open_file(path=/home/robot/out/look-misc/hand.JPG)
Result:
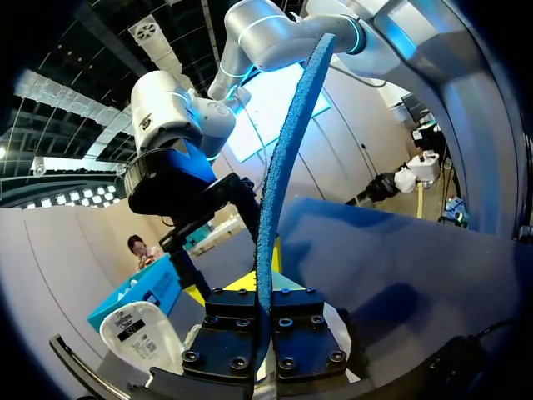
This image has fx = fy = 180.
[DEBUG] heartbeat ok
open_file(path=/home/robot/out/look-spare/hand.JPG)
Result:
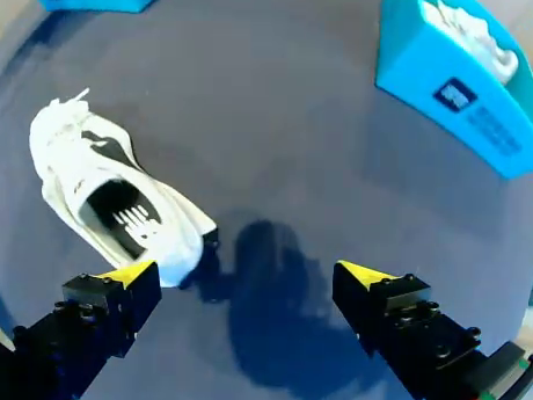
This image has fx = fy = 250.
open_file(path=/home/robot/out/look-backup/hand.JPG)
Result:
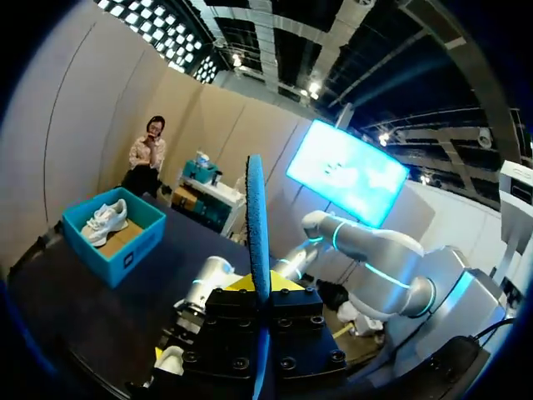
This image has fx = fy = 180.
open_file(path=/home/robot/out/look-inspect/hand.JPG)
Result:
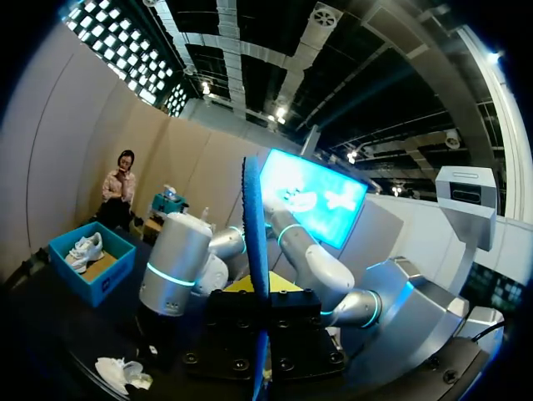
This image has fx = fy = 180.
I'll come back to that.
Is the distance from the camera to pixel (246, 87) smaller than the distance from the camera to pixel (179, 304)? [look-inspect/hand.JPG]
no

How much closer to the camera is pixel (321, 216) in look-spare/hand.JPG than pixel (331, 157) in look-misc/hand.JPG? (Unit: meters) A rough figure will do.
1.8 m

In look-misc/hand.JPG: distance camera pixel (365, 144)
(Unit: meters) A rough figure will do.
about 2.0 m

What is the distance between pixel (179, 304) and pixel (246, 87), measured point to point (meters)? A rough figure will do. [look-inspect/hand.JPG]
about 7.1 m

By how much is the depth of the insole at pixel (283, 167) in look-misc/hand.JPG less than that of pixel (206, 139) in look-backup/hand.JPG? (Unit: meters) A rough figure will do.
2.3 m

